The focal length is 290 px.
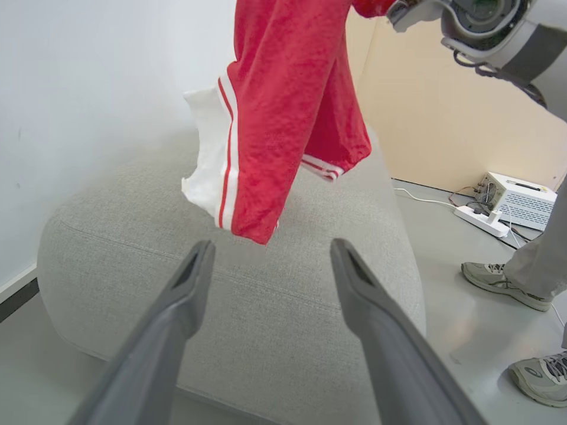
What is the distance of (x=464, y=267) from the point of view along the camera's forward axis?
0.970 meters

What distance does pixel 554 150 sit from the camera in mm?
1429

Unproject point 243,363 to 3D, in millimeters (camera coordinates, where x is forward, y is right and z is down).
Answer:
(351, -51, 191)

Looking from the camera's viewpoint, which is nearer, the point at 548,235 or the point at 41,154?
the point at 41,154

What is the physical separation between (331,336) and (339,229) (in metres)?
0.151

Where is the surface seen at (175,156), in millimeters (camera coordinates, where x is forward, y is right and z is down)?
(520, -198, -104)

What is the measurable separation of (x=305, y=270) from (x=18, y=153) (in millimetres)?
580

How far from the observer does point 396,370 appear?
6.3cm

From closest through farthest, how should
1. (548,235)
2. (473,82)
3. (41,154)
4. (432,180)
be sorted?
(41,154) → (548,235) → (473,82) → (432,180)

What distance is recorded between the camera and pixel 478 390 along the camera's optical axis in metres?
0.627

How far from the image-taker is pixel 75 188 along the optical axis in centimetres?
65.3

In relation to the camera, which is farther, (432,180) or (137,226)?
(432,180)

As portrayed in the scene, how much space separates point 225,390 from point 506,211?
1.488 m

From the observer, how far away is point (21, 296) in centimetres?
56.5

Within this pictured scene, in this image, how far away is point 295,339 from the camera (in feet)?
1.089

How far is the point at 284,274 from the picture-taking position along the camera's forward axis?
350 mm

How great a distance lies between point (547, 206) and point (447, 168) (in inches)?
17.76

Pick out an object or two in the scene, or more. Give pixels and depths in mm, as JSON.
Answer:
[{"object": "power strip", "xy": [481, 218], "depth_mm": 1324}, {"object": "white box", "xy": [520, 198], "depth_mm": 1325}, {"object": "light grey seat", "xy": [253, 307], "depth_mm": 336}]
